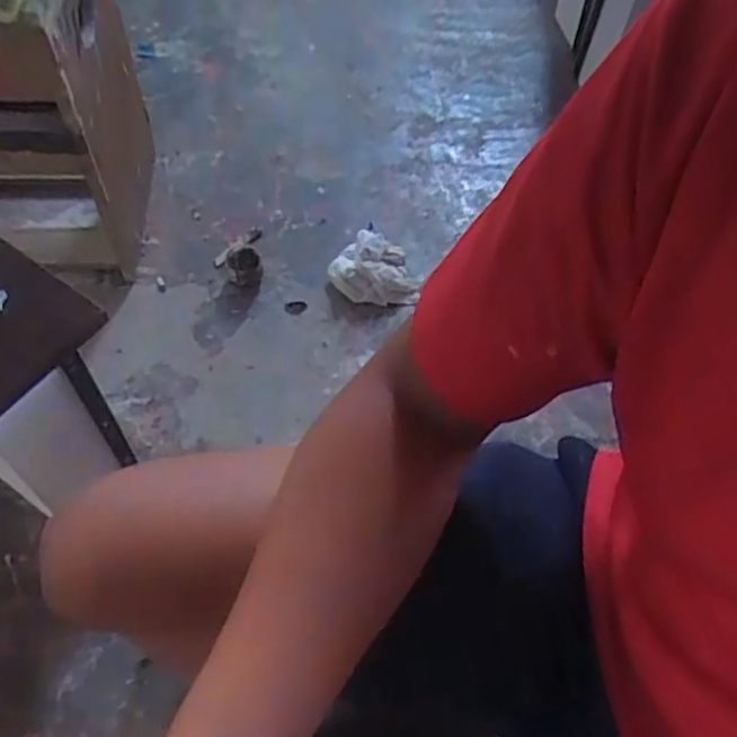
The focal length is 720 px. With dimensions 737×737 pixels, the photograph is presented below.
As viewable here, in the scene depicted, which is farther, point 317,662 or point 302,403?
point 302,403

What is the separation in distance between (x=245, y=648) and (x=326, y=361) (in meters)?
0.74

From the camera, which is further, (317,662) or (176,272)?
(176,272)

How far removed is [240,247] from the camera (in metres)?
1.18

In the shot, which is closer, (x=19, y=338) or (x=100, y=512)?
(x=100, y=512)

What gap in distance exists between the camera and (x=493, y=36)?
168.8 cm

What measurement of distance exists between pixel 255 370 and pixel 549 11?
1.27 metres

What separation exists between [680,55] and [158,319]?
0.96m

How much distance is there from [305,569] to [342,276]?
784 millimetres

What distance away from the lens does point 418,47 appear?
1638mm

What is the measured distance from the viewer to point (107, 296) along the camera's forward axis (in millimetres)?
1133

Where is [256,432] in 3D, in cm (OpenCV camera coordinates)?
(-15.8, 9.0, 101.4)

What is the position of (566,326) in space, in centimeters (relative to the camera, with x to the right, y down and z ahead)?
(8.7, -1.9, 31.9)

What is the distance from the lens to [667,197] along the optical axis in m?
0.25

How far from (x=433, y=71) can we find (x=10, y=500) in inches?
47.68

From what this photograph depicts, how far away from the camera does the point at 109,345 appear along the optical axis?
1.06 meters

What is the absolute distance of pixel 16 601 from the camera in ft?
2.81

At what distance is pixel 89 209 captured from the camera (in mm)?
1204

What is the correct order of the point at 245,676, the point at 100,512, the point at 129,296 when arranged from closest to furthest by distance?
the point at 245,676 → the point at 100,512 → the point at 129,296

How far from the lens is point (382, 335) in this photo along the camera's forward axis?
1111mm

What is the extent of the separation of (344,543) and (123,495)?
0.16m

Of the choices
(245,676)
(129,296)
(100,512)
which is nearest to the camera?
(245,676)

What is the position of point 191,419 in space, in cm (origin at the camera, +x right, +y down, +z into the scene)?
(-24.9, 7.2, 101.1)
